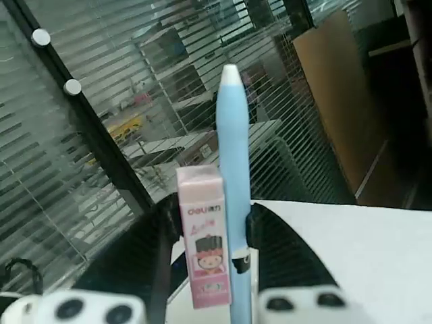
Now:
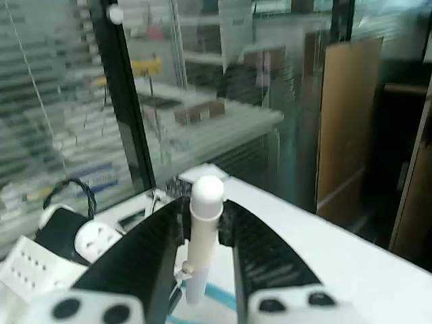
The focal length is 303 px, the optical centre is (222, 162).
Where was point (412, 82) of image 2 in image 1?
[396, 42]
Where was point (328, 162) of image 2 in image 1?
[345, 150]
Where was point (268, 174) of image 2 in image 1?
[289, 184]
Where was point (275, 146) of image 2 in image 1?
[284, 154]
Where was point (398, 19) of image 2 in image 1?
out of view
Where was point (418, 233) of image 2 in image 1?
out of view
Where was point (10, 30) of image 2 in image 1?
out of view
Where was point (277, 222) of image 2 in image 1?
[306, 227]
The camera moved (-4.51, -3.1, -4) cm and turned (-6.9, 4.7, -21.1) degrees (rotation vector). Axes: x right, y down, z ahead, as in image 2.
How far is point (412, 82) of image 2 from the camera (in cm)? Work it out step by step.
In image 1: (396, 42)
Lens distortion: small
Without the rotation = (396, 42) rotated by (6.9, -4.7, 21.1) degrees = (408, 73)
Shift in y = 73 − 82 = -9 px, too small to triangulate
Depth by eye ≈ 140.7 cm
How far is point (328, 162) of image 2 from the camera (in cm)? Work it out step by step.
In image 1: (345, 150)
Lens distortion: small
Without the rotation = (345, 150) rotated by (6.9, -4.7, 21.1) degrees = (321, 155)
Shift in x = 321 − 328 = -7 px, too small to triangulate
Depth by eye ≈ 129.4 cm
